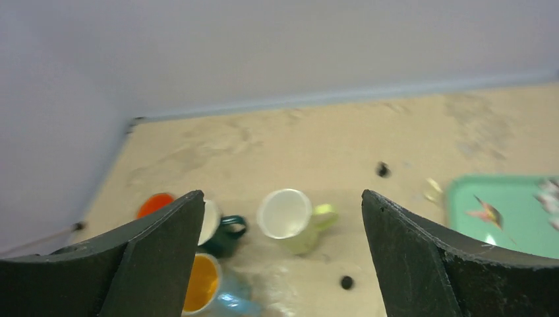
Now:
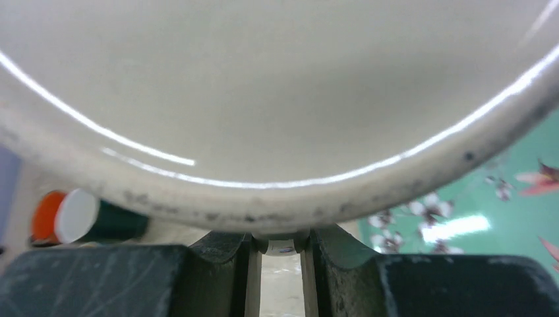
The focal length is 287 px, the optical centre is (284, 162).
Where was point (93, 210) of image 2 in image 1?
[212, 226]
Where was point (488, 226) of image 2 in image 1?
out of view
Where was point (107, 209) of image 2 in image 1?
[221, 228]
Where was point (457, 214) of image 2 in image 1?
out of view
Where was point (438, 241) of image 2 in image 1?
out of view
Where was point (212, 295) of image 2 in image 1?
on the gripper
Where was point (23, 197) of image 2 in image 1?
[114, 186]
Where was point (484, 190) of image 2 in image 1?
out of view
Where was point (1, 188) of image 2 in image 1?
[95, 171]
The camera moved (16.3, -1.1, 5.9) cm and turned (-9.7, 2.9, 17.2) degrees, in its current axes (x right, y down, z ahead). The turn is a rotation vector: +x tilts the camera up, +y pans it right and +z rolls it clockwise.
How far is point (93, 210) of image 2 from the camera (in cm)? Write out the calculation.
Same point in image 1: (212, 226)
Lens distortion: small
Corrected for the turn = (212, 226) rotated by (9.7, -2.9, -17.2) degrees = (214, 198)
Parallax in x = 214 - 93 = 121 px
Pixels from centre = 214 - 284 = -70 px
Depth = (focal length × move right - pixels from centre × move ahead) / parallax = (287 × 16.3 - (-70) × 5.9) / 121 = (4678.1 - (-413)) / 121 = 5091.1 / 121 = 42.1 cm
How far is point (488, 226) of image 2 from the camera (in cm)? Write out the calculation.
Same point in image 1: out of view, so can't triangulate
Depth by eye ≈ 31.5 cm
